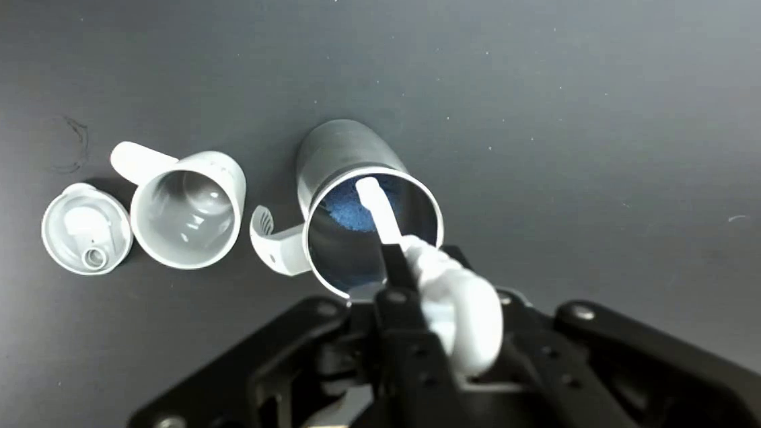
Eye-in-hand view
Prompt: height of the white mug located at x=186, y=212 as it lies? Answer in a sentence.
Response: It's 12.7 cm tall.

